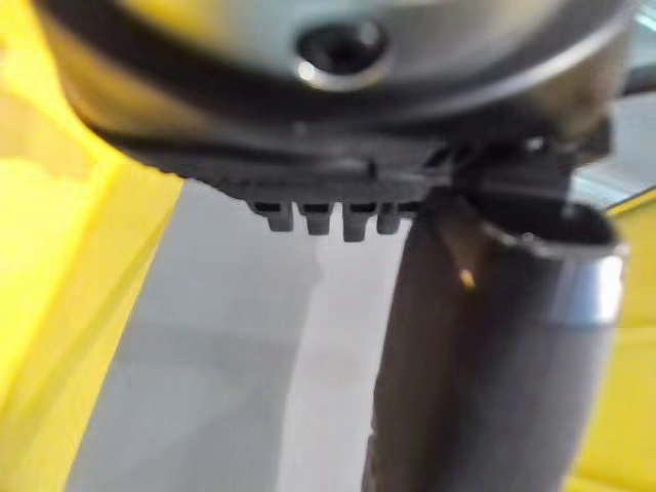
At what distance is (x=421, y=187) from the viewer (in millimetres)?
65

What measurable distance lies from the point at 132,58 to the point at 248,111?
16mm

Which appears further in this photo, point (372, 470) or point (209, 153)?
point (372, 470)

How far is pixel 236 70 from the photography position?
43 mm

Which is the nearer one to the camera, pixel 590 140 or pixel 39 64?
pixel 590 140

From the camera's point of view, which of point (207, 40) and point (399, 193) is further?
point (399, 193)

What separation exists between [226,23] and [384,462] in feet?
0.29

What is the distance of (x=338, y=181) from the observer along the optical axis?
0.06m

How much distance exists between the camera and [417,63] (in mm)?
43

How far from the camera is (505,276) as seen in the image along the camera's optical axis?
0.146ft

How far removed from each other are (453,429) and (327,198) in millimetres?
55

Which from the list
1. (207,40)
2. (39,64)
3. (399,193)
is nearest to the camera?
(207,40)

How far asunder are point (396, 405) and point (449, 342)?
0.02m

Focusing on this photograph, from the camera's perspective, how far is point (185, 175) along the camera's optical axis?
6.1 cm

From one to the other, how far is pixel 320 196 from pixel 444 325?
4.1 cm

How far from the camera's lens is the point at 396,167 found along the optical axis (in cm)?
5.8

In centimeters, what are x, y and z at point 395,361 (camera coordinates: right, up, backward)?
(1.2, -2.2, -6.7)

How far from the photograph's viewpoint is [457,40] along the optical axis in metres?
0.04

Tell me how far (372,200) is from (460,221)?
0.03 meters

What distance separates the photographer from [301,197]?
0.08 meters

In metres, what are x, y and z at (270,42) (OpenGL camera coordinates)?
(-0.010, 0.029, -0.041)

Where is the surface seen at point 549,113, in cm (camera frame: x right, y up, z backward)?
(3.3, 2.4, -4.9)

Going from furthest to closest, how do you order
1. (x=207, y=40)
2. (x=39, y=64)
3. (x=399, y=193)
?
(x=39, y=64) > (x=399, y=193) > (x=207, y=40)
